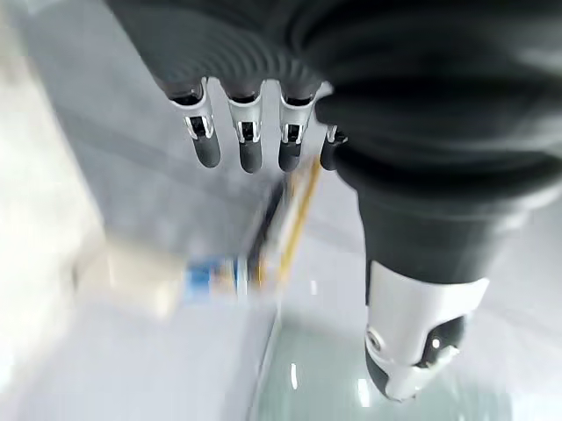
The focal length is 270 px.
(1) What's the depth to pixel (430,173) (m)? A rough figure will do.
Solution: Its depth is about 0.05 meters.
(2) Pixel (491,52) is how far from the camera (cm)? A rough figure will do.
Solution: Maybe 4 centimeters.
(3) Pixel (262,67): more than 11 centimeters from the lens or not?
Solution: nope
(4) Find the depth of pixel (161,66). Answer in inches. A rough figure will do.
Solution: The depth is 3 inches.
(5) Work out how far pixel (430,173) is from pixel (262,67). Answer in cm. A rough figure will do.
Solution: 5 centimeters or so.
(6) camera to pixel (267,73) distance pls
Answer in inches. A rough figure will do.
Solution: I'd say 3 inches.
